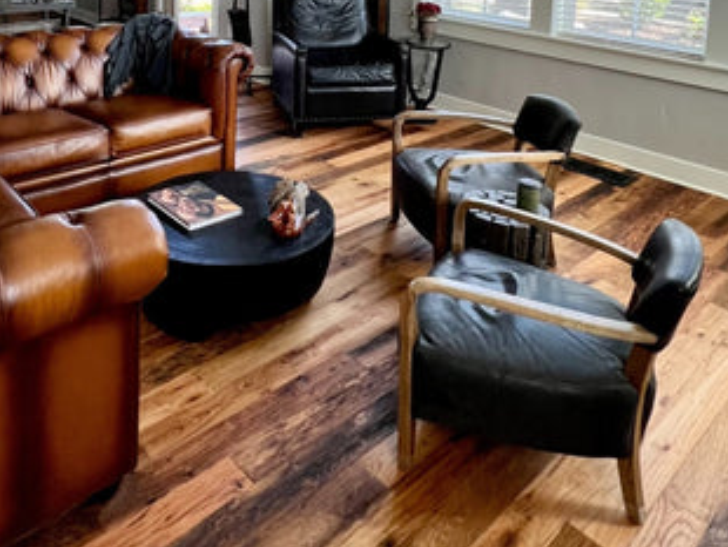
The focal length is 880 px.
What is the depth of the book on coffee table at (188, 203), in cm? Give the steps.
Endpoints: (147, 196), (242, 214)
Actual size: about 36.7 cm
Size in the image = sqrt((242 - 147)^2 + (214 - 196)^2) = 97 px
Distance from the camera = focal length * actual size / size in the image = 880 * 36.7 / 97 = 332.9 cm
